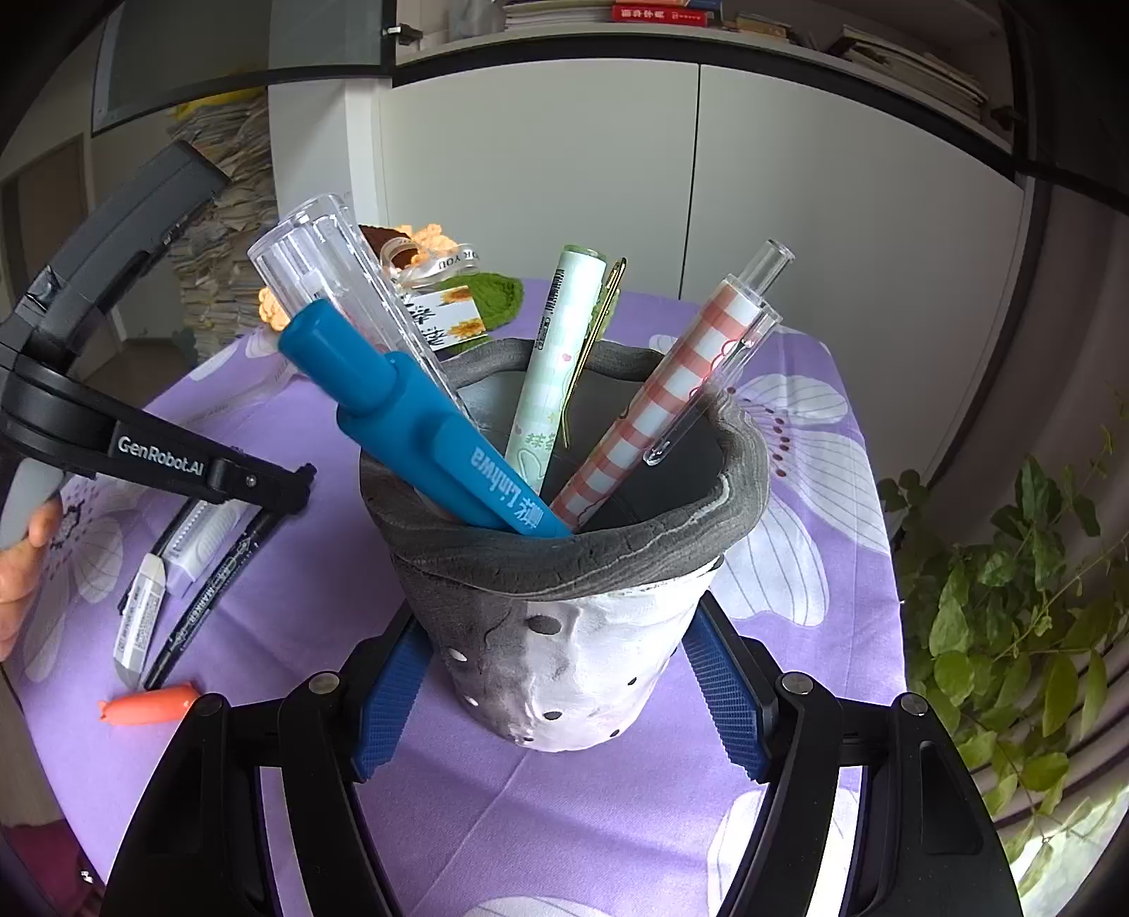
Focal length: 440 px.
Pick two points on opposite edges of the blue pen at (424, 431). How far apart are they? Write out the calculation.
Actual span: about 1.0 cm
Endpoints: (386, 466), (454, 405)
Span in the image = sqrt((454 - 386)^2 + (466 - 405)^2) = 91 px
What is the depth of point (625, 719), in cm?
10.8
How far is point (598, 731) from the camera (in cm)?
10.5
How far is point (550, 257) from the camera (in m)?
0.61
